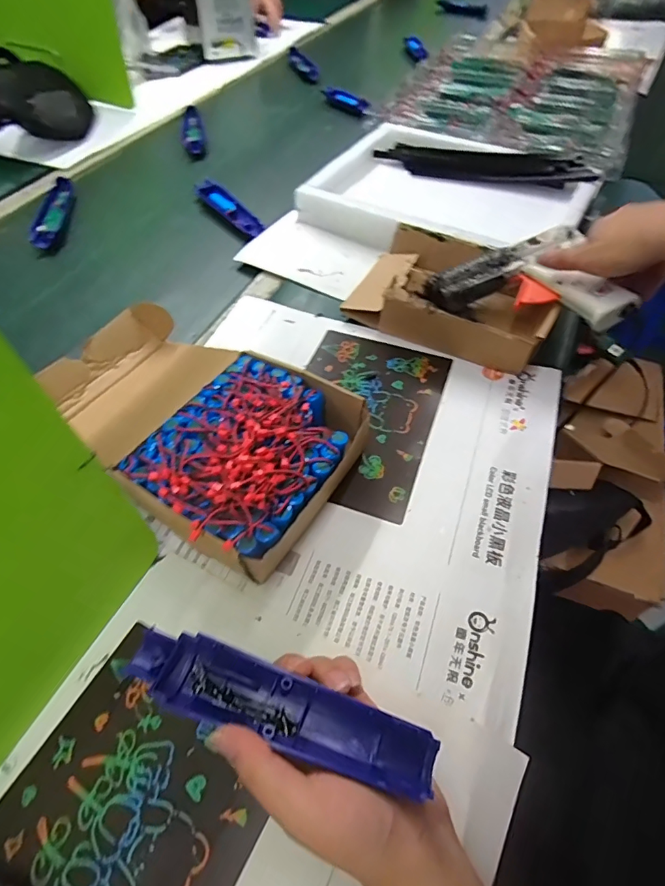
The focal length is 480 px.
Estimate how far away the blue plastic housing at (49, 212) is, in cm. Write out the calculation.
Edge pixels: (66, 178), (41, 254)
Physical span ~ 11.6 cm
Apparent span = sqrt((66 - 41)**2 + (254 - 178)**2) = 80 px
Depth = focal length * physical span / apparent span = 480 * 11.6 / 80 = 69.6 cm
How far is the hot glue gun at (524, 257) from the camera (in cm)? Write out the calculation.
Edge pixels: (429, 278), (638, 305)
Physical span ~ 22.4 cm
Apparent span = sqrt((638 - 429)**2 + (305 - 278)**2) = 211 px
Depth = focal length * physical span / apparent span = 480 * 22.4 / 211 = 51.0 cm
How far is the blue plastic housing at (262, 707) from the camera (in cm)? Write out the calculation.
Edge pixels: (134, 653), (433, 775)
Physical span ~ 17.4 cm
Apparent span = sqrt((433 - 134)**2 + (775 - 653)**2) = 323 px
Depth = focal length * physical span / apparent span = 480 * 17.4 / 323 = 25.9 cm
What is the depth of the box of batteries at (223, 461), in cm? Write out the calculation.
Edge pixels: (46, 367), (295, 547)
Physical span ~ 27.5 cm
Apparent span = sqrt((295 - 46)**2 + (547 - 367)**2) = 307 px
Depth = focal length * physical span / apparent span = 480 * 27.5 / 307 = 43.0 cm
